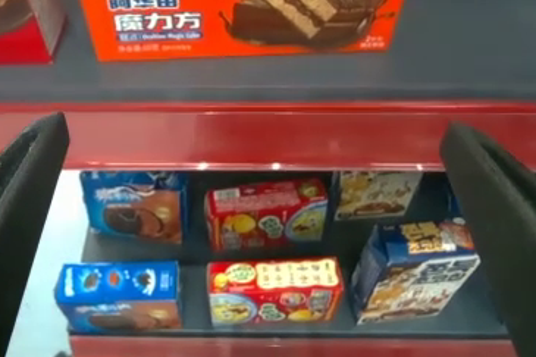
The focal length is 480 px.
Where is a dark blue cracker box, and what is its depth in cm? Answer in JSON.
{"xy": [116, 296], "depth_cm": 51.1}
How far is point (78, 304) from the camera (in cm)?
51.4
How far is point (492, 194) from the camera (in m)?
0.10
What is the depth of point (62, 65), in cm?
27.1
